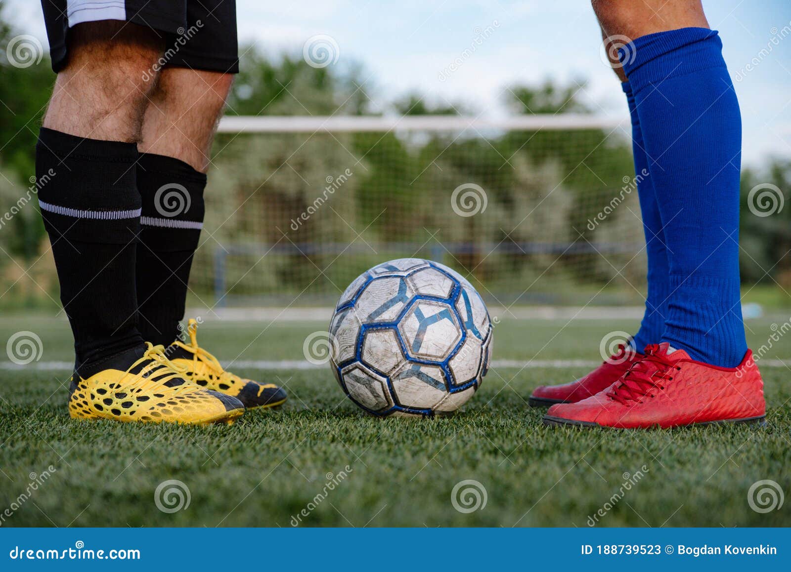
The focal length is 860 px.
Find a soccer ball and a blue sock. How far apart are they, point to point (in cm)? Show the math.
Soccer ball: at (410, 339), depth ≈ 114.8 cm
Blue sock: at (695, 184), depth ≈ 109.4 cm
Offset across the image ≈ 41.5 cm
Depth offset = 114.8 - 109.4 = 5.4 cm
Straight-line distance = √(offset across the image² + depth offset²) = √(41.5² + 5.4²) = 41.8 cm
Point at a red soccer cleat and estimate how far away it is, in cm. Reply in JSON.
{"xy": [670, 394], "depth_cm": 108.1}
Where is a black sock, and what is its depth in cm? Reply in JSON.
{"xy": [93, 237], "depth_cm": 109.7}
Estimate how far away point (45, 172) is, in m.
1.091
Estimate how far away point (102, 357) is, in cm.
114.1
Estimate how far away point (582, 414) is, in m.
1.080
